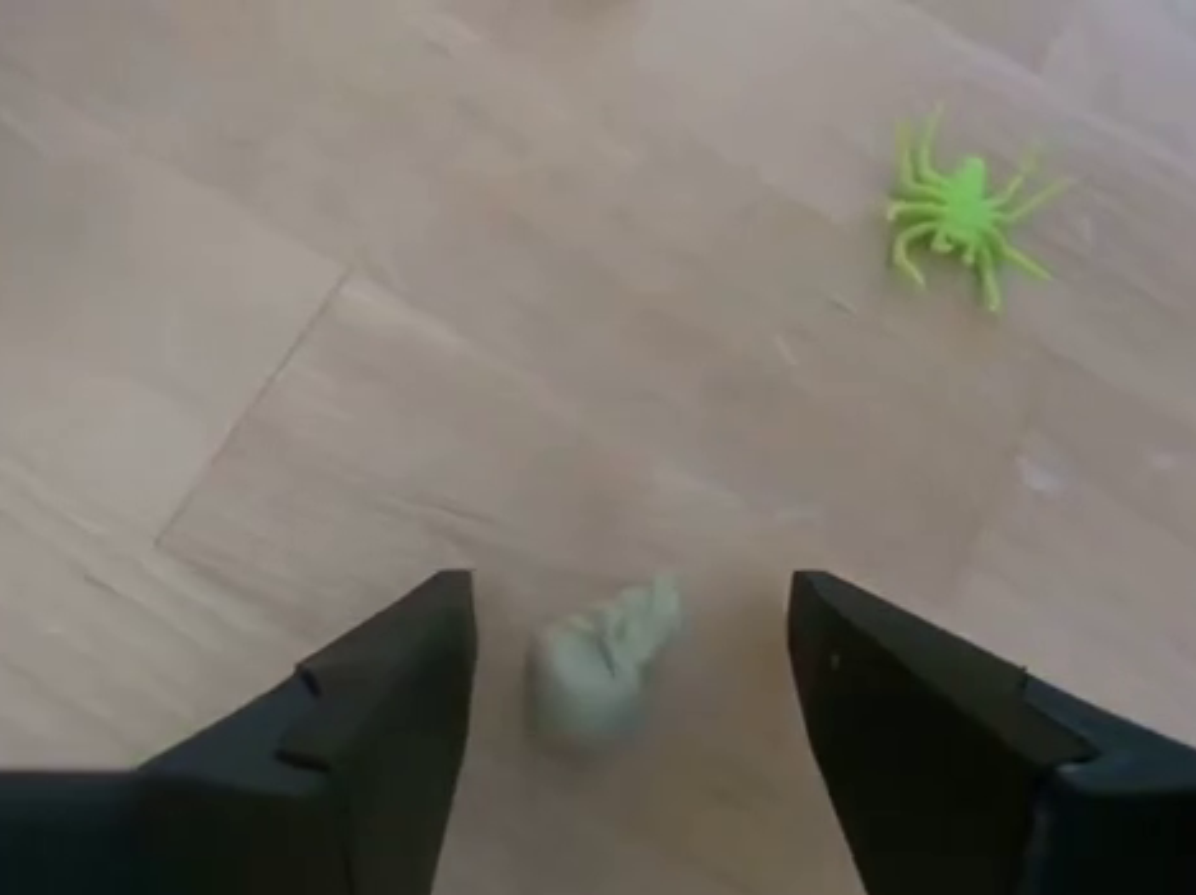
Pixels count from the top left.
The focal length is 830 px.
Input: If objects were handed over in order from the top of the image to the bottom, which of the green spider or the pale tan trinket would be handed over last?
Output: The pale tan trinket
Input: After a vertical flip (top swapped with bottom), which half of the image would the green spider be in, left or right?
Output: Right
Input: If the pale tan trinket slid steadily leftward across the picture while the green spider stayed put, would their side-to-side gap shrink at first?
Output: No
